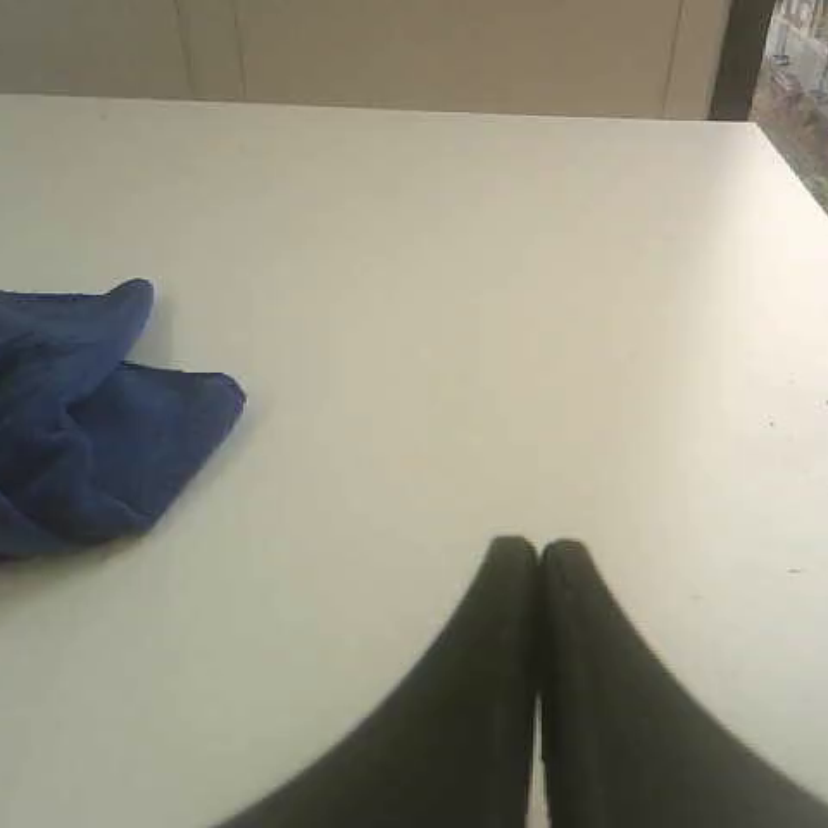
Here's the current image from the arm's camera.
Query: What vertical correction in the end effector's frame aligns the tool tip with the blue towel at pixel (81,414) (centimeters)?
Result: down 6 centimeters
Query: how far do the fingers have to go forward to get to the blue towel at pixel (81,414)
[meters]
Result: 0.22 meters
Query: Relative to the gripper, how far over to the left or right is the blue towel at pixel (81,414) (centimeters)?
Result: left 18 centimeters
